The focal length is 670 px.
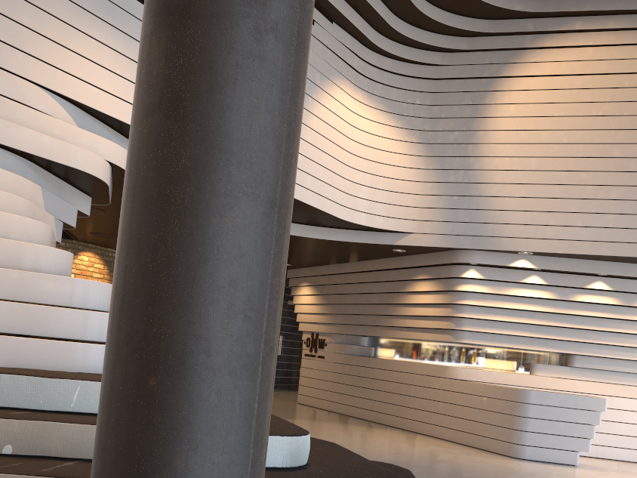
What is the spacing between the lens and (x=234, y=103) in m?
1.37

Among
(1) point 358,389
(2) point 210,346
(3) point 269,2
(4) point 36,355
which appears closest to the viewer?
(2) point 210,346

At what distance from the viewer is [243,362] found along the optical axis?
1.33 meters

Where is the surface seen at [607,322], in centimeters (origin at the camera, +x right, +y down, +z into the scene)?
(403, 116, 927)

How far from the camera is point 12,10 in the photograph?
4867 millimetres

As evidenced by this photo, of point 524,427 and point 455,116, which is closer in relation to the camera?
point 524,427

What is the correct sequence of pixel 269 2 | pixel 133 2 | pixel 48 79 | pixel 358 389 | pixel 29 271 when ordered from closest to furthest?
pixel 269 2 → pixel 29 271 → pixel 48 79 → pixel 133 2 → pixel 358 389

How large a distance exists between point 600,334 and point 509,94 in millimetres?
3545

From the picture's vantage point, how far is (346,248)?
10.2 meters

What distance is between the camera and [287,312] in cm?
1393

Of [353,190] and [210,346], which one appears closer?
[210,346]

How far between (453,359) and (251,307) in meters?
9.20

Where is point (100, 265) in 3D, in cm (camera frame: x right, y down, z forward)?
(-386, 47, 1172)

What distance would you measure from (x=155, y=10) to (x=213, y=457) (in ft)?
3.02

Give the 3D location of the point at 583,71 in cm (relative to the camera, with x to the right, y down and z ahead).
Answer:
(342, -214, 902)

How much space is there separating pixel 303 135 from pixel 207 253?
6.89 metres

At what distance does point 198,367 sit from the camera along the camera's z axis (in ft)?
4.20

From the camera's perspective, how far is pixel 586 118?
893cm

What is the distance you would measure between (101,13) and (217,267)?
486cm

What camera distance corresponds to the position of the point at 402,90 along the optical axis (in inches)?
379

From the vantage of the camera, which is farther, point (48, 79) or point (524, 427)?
point (524, 427)

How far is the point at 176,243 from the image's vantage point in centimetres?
131

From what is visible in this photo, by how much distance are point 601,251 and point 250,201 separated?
8.09 metres
